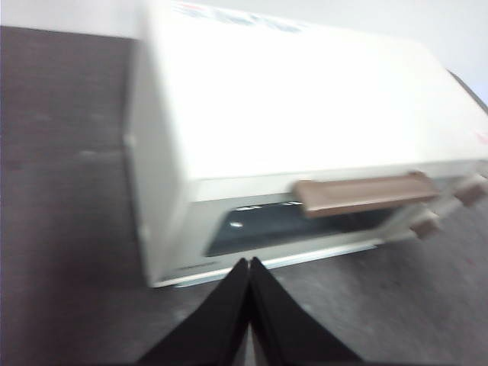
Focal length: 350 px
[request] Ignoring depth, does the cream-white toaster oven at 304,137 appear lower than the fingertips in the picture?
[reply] No.
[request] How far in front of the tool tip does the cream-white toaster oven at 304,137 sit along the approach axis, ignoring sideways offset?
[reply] About 15.1 centimetres along the axis.
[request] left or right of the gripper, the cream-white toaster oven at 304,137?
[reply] Easy: right.
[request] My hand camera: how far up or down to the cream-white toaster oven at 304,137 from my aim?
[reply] The cream-white toaster oven at 304,137 is 1.2 centimetres up.
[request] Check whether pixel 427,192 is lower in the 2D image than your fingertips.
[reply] No.
